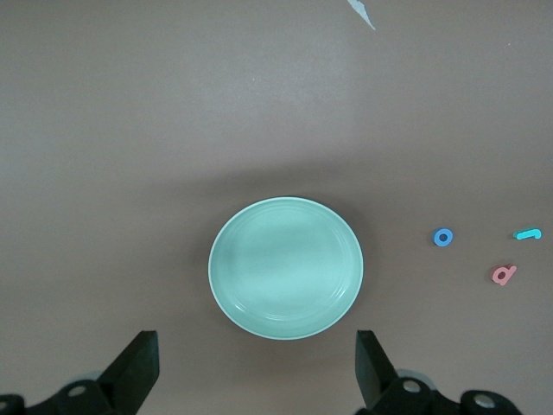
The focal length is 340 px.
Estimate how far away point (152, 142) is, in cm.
41.0
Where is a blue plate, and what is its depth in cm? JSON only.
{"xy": [287, 257], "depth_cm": 44.4}
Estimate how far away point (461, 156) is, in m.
0.423
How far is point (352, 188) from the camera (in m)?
0.430
